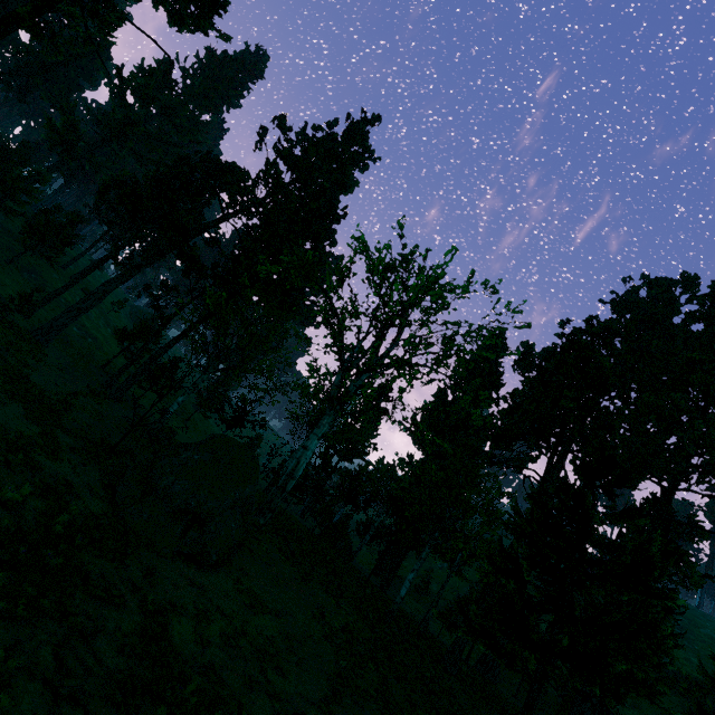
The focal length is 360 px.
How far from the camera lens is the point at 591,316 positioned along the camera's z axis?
25625 millimetres

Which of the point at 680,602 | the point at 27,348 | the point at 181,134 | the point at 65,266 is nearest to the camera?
the point at 680,602

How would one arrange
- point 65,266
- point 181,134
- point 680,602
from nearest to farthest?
point 680,602, point 65,266, point 181,134

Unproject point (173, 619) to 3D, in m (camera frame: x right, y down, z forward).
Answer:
(-5.44, 7.75, 10.58)

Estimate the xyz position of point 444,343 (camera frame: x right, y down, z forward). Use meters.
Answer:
(6.98, -1.13, 28.83)

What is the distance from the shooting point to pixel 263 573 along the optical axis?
1689 cm

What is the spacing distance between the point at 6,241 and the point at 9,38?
57590 mm

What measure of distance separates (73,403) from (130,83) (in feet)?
219

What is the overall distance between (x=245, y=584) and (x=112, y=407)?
19.9 metres

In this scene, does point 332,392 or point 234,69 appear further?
point 234,69

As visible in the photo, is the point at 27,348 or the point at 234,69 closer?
the point at 27,348

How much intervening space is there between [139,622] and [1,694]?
446cm

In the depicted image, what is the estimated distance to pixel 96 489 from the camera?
14.2 meters

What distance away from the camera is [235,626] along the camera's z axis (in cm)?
1231

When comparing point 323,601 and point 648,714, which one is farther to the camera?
point 648,714

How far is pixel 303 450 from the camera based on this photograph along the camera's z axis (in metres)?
22.6

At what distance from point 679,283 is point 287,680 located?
63.0m

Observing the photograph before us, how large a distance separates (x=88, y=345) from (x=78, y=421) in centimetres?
2333

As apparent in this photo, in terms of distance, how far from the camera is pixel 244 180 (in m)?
39.0

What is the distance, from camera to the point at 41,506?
9.93 meters

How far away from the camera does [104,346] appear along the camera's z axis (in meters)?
43.2

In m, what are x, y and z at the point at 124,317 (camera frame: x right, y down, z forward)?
(-44.47, -7.57, 68.25)

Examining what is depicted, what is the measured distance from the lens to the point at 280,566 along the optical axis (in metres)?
17.9
